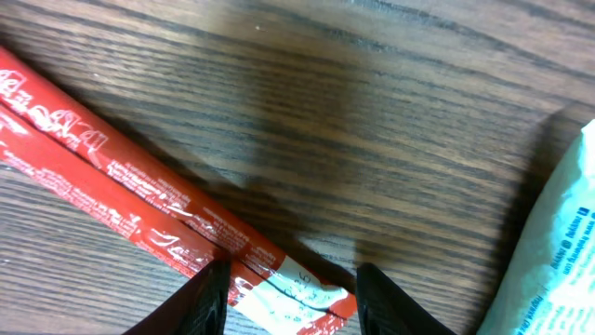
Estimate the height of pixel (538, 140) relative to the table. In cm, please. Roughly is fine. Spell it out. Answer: Zero centimetres
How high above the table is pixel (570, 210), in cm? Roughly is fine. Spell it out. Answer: Two centimetres
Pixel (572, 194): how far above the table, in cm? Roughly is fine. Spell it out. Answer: Two centimetres
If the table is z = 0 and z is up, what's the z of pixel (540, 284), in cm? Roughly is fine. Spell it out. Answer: Two centimetres
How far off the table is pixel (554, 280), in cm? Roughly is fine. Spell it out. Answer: Two centimetres
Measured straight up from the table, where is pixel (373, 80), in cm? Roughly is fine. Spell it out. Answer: Zero centimetres
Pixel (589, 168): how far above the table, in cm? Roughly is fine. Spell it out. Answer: Two centimetres
